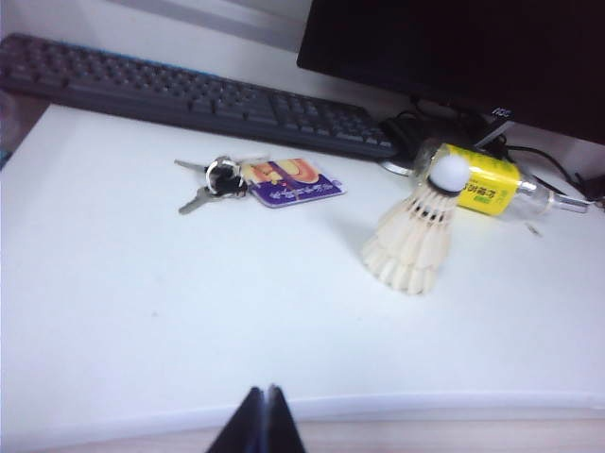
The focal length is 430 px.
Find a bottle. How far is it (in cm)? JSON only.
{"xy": [496, 189], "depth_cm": 48.0}
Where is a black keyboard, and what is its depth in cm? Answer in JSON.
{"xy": [74, 75], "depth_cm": 43.2}
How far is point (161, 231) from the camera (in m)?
0.317
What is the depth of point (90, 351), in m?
0.226
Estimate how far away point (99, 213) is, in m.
0.313
